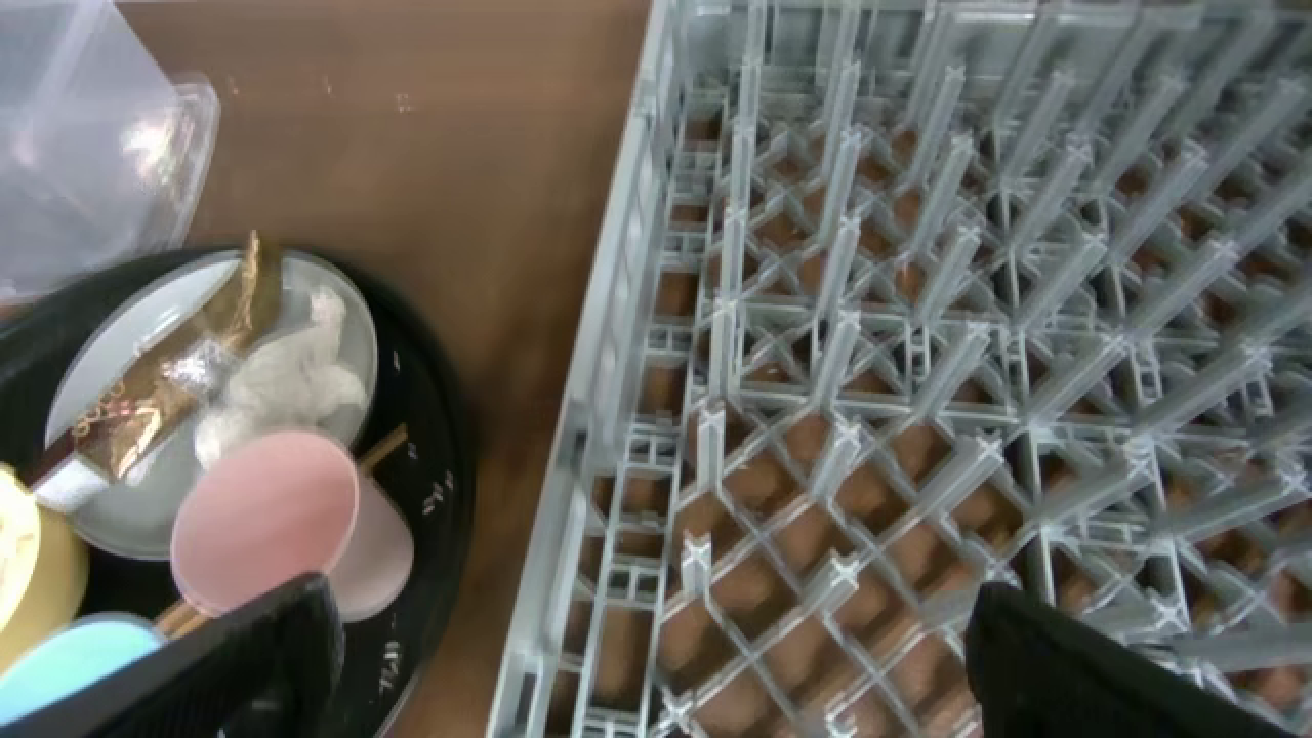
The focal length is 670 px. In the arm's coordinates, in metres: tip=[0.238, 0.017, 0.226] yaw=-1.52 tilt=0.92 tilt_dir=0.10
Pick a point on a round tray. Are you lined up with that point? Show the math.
Round tray: at (425, 472)
Going straight down, the gripper lands at: (686, 685)
Offset right in the image ≈ -0.140 m
Offset up in the image ≈ 0.105 m
Image right, in the arm's axes = (cos(yaw), sin(yaw)) = (cos(-1.52), sin(-1.52)) = (0.051, -0.999)
Image up, in the arm's axes = (-sin(yaw), cos(yaw)) = (0.999, 0.051)
Move = offset right × image right + offset up × image up = -0.140 × (0.051, -0.999) + 0.105 × (0.999, 0.051) = (0.098, 0.145) m
New position = tip + move = (0.238, 0.017) + (0.098, 0.145) = (0.336, 0.162) m
Distance to move = √(0.098² + 0.145²) = 0.175 m
Lined up (within 0.02 m)? 0.175 ≥ 0.02, so no
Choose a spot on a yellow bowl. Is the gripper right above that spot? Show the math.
Yellow bowl: at (44, 550)
Going straight down, the gripper lands at: (686, 685)
Offset right in the image ≈ -0.315 m
Offset up in the image ≈ 0.058 m
Image right, in the arm's axes = (cos(yaw), sin(yaw)) = (cos(-1.52), sin(-1.52)) = (0.051, -0.999)
Image up, in the arm's axes = (-sin(yaw), cos(yaw)) = (0.999, 0.051)
Move = offset right × image right + offset up × image up = -0.315 × (0.051, -0.999) + 0.058 × (0.999, 0.051) = (0.042, 0.318) m
New position = tip + move = (0.238, 0.017) + (0.042, 0.318) = (0.280, 0.335) m
Distance to move = √(0.042² + 0.318²) = 0.321 m
Lined up (within 0.02 m)? 0.321 ≥ 0.02, so no
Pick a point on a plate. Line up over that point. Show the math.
Plate: at (126, 519)
Going straight down, the gripper lands at: (686, 685)
Offset right in the image ≈ -0.304 m
Offset up in the image ≈ 0.081 m
Image right, in the arm's axes = (cos(yaw), sin(yaw)) = (cos(-1.52), sin(-1.52)) = (0.051, -0.999)
Image up, in the arm's axes = (-sin(yaw), cos(yaw)) = (0.999, 0.051)
Move = offset right × image right + offset up × image up = -0.304 × (0.051, -0.999) + 0.081 × (0.999, 0.051) = (0.065, 0.308) m
New position = tip + move = (0.238, 0.017) + (0.065, 0.308) = (0.303, 0.325) m
Distance to move = √(0.065² + 0.308²) = 0.315 m
Lined up already (within 0.02 m)? 0.315 ≥ 0.02, so no
